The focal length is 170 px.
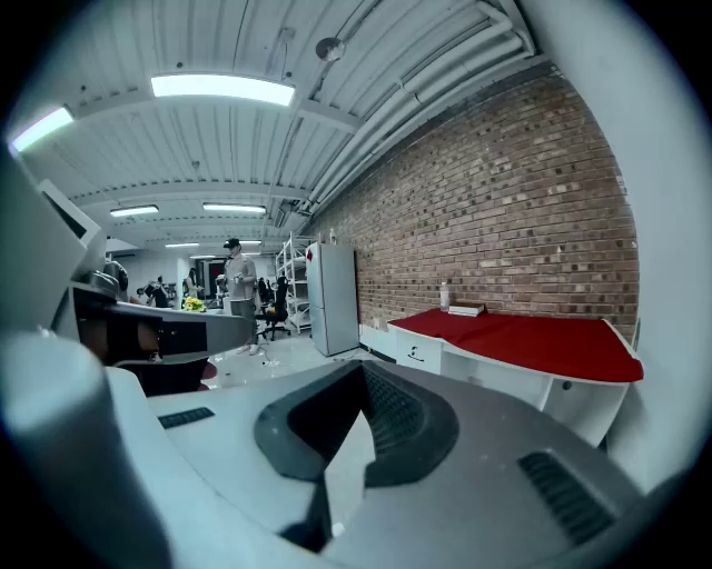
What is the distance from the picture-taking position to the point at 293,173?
2483 mm

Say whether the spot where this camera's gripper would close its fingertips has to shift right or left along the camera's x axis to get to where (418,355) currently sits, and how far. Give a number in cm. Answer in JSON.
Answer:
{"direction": "right", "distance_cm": 33.5}

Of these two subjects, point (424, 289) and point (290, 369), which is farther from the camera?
point (290, 369)

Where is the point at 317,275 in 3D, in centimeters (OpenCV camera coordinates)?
(-54.3, -9.0, 206.3)

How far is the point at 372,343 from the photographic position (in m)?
2.151

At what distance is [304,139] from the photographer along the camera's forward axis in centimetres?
174.8

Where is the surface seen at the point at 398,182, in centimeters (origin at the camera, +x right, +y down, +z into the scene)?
(39.7, -104.9, 160.1)

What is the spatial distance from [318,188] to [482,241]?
234.3 cm

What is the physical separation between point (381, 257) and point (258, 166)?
242.9 cm

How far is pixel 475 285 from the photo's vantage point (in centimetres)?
109.1

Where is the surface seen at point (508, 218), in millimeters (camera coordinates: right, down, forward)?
(958, -415, 845)

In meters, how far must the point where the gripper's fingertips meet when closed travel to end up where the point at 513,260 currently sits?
1.250

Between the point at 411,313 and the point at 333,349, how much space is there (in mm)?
1162

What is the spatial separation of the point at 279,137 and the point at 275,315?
110.01 inches

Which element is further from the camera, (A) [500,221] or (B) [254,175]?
(B) [254,175]

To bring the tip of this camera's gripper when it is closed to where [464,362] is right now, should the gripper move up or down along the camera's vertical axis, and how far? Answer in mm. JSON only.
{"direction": "down", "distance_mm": 478}

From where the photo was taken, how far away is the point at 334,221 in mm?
2902

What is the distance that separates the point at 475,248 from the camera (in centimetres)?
106.9

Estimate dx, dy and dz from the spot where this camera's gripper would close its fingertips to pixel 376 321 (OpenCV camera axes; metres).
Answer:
(0.204, 0.450, 1.994)

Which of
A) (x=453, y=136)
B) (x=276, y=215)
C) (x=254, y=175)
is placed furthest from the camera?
(x=276, y=215)

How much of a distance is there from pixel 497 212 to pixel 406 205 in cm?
85.9

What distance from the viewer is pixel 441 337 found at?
2.303 ft

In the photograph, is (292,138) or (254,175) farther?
(254,175)

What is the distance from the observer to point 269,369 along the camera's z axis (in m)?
1.724

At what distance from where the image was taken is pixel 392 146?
159.9 centimetres

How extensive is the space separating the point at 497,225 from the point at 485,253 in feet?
0.706

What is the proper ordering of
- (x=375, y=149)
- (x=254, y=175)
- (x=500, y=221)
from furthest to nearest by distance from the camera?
(x=254, y=175) → (x=375, y=149) → (x=500, y=221)
